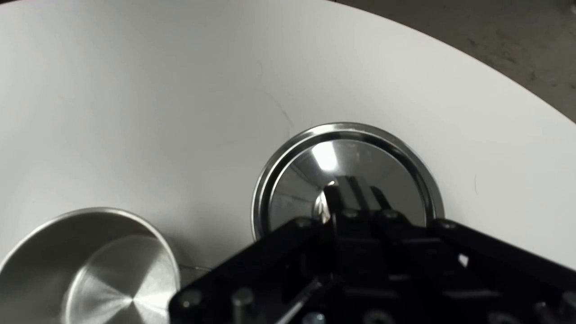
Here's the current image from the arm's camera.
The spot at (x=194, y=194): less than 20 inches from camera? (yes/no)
Yes
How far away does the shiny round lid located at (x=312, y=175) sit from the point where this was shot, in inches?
It's 7.6 inches away.
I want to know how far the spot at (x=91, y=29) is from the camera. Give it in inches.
It's roughly 11.9 inches from the lens.
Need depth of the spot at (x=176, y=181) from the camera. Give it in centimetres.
Close to 25.4 centimetres.
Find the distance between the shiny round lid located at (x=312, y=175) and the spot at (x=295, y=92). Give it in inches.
Roughly 4.6 inches.
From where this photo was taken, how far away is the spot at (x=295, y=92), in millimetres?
It's 286 millimetres away.
